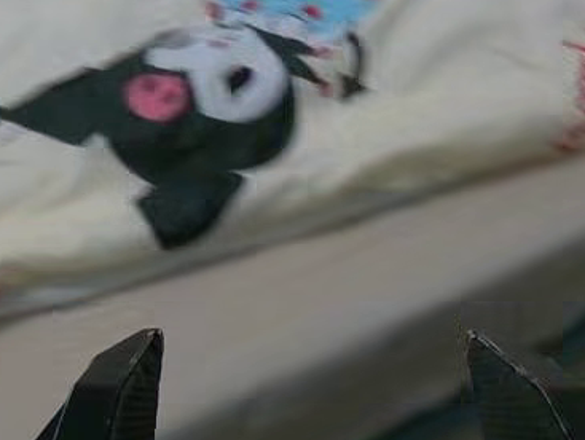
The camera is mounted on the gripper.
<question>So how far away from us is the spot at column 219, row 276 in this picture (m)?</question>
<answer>about 0.420 m</answer>
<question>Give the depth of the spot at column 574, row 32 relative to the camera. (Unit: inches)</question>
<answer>about 18.8 in</answer>
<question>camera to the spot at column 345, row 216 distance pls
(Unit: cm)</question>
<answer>about 44.1 cm</answer>
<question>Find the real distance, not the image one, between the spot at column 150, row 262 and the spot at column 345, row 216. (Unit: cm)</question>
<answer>about 13.3 cm</answer>
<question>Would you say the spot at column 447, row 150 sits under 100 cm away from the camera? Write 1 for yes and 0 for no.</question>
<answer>1</answer>
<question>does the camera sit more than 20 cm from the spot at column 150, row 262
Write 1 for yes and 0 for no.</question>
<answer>1</answer>
